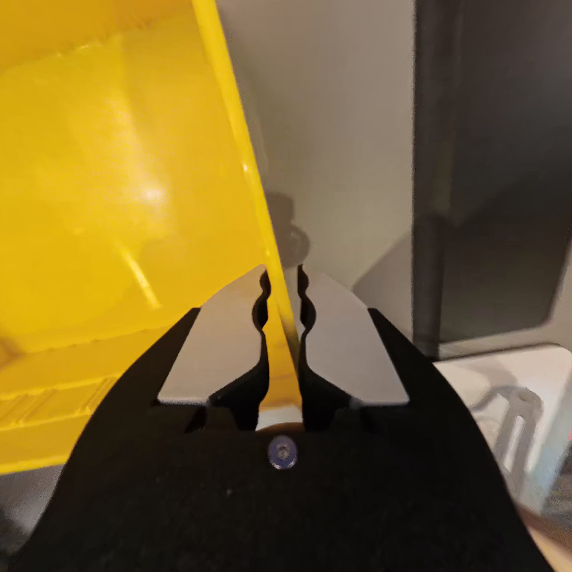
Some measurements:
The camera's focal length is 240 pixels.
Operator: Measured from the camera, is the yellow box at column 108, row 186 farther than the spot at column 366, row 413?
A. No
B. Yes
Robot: B.
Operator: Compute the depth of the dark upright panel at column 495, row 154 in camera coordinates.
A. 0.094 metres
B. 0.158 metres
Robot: B.
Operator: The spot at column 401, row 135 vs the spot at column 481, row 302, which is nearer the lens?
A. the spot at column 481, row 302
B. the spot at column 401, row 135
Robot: B.
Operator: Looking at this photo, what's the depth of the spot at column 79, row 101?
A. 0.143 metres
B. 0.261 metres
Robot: A.
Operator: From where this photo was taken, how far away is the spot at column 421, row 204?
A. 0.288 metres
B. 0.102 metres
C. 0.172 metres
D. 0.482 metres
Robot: C.
